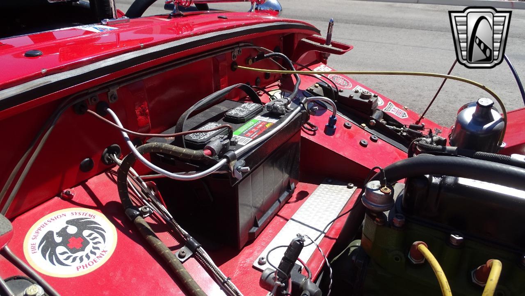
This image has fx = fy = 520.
[INFO] which farther the black and white logo badge at pixel (69, 242) or the car battery at pixel (226, 192): car battery
[INFO] camera-to-point at (156, 220) distance (centimeters): 70.8
[INFO] the black wire at pixel (354, 204) ↔ the car battery at pixel (226, 192) distance (centimeters): 26.6
[INFO] which nearer the point at (65, 177) or the point at (281, 216): point at (65, 177)
[INFO] the point at (236, 240) camera depth (centimeters): 77.7
[INFO] the black wire at pixel (354, 204) camera depth (centimeters): 89.0
